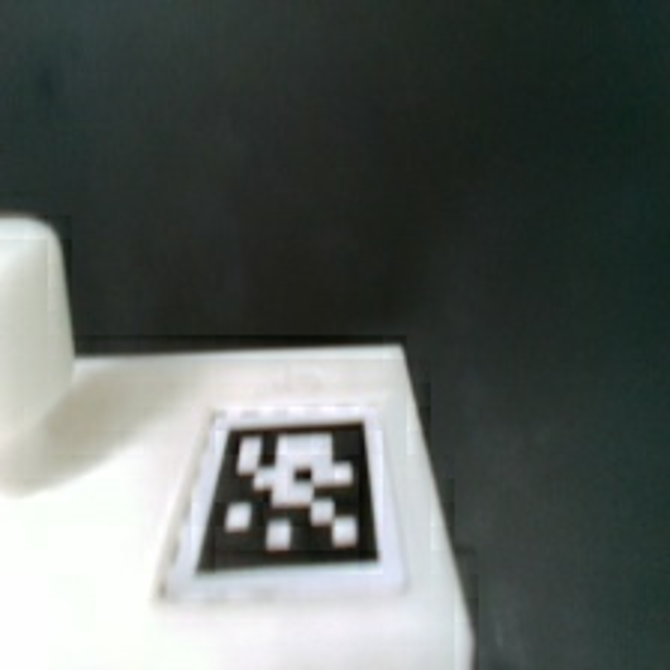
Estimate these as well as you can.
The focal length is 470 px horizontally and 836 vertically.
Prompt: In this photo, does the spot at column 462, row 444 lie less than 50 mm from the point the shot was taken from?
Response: no

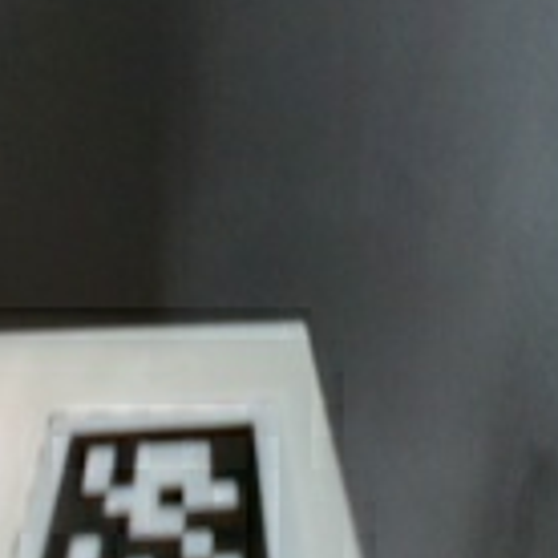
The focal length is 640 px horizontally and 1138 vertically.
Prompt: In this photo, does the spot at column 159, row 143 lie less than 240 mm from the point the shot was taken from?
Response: yes

